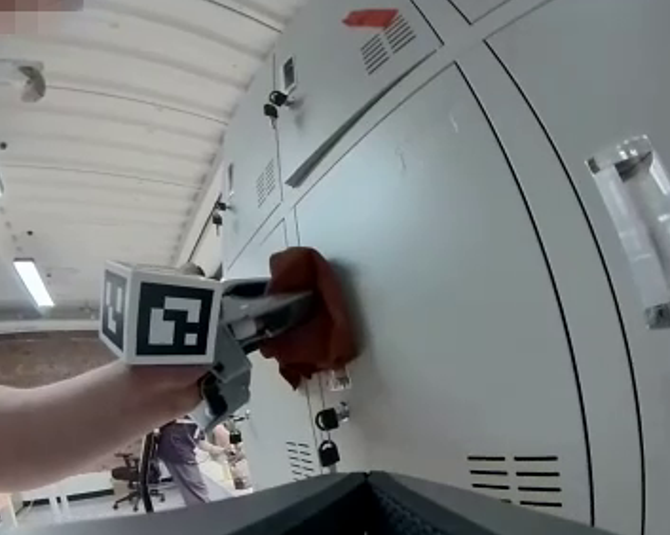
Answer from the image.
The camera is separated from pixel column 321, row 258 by 30.5 cm.
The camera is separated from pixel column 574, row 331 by 13.0 cm.
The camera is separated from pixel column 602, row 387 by 10.9 cm.
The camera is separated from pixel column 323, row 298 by 29.2 cm.
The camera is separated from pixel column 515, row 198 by 17.3 cm.
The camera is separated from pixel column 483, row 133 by 19.8 cm.
